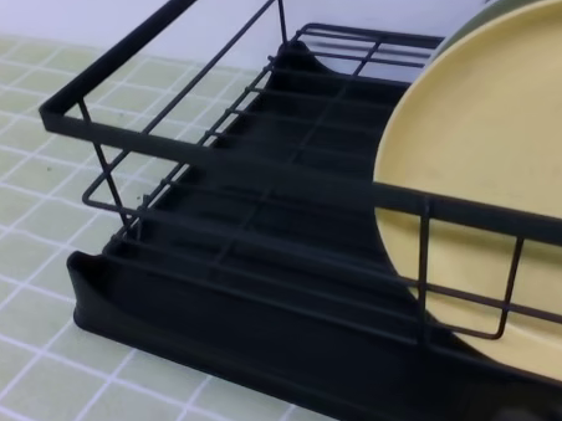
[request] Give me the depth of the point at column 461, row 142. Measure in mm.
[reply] 349
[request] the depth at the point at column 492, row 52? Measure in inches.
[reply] 12.6
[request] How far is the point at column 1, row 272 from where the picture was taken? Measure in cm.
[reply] 45.9
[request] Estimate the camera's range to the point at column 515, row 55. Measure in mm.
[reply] 321
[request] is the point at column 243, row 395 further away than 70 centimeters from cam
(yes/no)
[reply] no
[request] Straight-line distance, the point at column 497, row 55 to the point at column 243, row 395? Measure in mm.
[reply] 195
